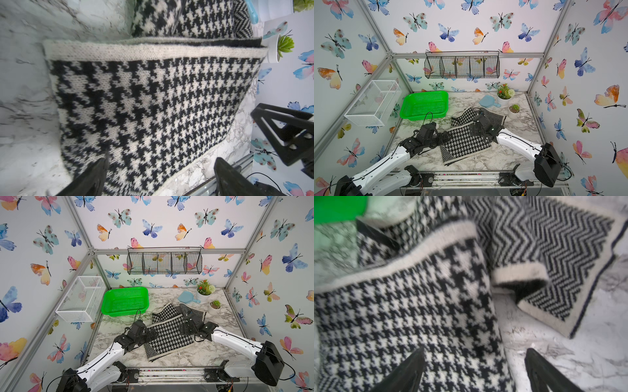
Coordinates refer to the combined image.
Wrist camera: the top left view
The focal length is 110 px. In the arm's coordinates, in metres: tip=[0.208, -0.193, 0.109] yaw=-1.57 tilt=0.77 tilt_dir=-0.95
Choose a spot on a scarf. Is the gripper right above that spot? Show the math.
Scarf: at (152, 101)
Going straight down, the gripper lands at: (129, 138)
Gap right in the image ≈ 0.028 m
Gap up in the image ≈ 0.045 m
Image right, in the arm's axes = (cos(yaw), sin(yaw)) = (cos(-1.57), sin(-1.57)) = (0.001, -1.000)
Image up, in the arm's axes = (-sin(yaw), cos(yaw)) = (1.000, 0.001)
Move = gap right × image right + gap up × image up = 0.028 × (0.001, -1.000) + 0.045 × (1.000, 0.001) = (0.045, -0.028) m
Target = tip + move = (0.208, -0.193) + (0.045, -0.028) = (0.253, -0.221) m
Distance to move = √(0.045² + (-0.028)²) = 0.053 m
Lined up (within 0.02 m)? 0.053 ≥ 0.02, so no
